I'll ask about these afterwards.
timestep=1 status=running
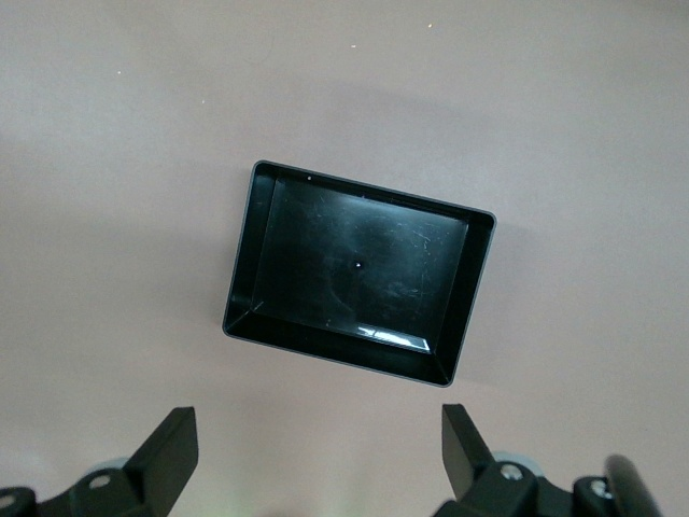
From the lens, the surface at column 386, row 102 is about 62.0 centimetres away.
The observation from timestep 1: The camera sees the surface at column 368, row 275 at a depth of 65.5 centimetres.
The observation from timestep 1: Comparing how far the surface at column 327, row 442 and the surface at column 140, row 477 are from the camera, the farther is the surface at column 327, row 442.
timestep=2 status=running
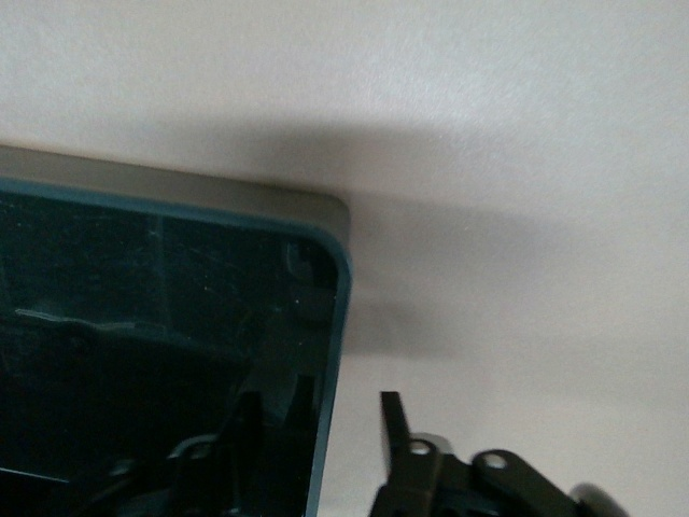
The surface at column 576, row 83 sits 17.3 centimetres from the camera.
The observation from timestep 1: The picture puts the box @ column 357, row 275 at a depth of 65.6 centimetres.
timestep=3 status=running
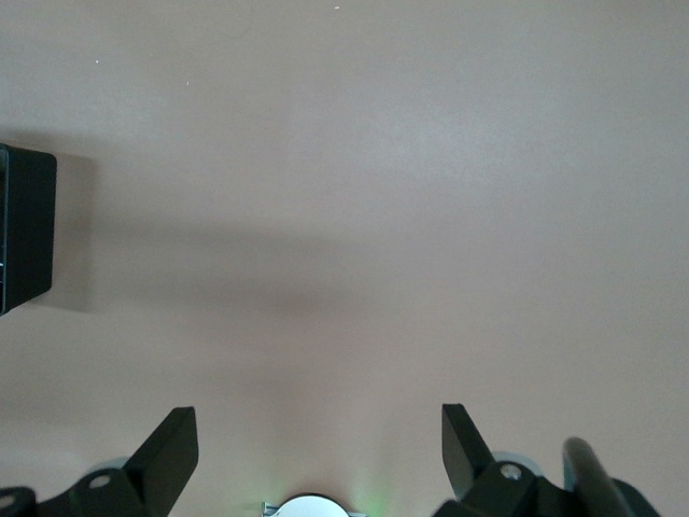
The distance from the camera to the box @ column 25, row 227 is 58.8 centimetres.
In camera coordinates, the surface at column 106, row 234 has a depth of 66.3 centimetres.
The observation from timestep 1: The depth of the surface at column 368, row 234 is 64.7 centimetres.
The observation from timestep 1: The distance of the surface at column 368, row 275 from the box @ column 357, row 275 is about 1.7 centimetres.
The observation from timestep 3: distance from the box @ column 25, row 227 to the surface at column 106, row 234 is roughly 10.6 centimetres
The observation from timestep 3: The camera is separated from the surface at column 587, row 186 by 61.8 centimetres.
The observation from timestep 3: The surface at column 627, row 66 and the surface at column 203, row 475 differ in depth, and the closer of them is the surface at column 627, row 66.
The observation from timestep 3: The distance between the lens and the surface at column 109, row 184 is 64.7 centimetres.
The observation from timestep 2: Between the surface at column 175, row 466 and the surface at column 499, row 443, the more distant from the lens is the surface at column 499, row 443.
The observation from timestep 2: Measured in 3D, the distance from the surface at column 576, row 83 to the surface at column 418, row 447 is 15.9 centimetres.
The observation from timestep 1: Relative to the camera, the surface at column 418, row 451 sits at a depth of 68.4 centimetres.
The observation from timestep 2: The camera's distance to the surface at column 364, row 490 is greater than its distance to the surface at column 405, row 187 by 6.8 centimetres.
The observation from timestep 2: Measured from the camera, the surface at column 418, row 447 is 11.5 centimetres away.
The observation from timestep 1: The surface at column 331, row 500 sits 70.2 centimetres from the camera.
